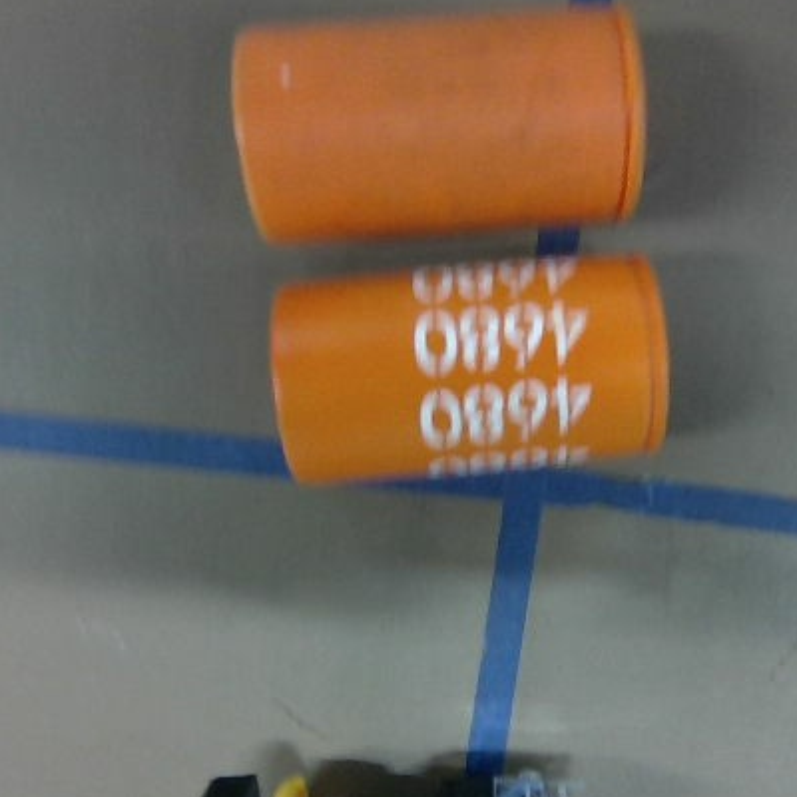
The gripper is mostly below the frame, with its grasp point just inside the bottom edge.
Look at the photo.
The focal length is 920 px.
How far does the TCP still need to travel forward to reach the level of the orange cylinder @ (425, 124) (cm)? Reply in plain English.

About 2.3 centimetres along the axis.

Is moving up or moving down in the wrist cam view what aims the gripper at the orange cylinder @ (425, 124)? Reply in plain English.

It's up.

Find the left/right offset of the orange cylinder @ (425, 124) relative to the tips of the gripper. Use cm. Reply in plain English.

Best guess: 2.0 centimetres to the left.

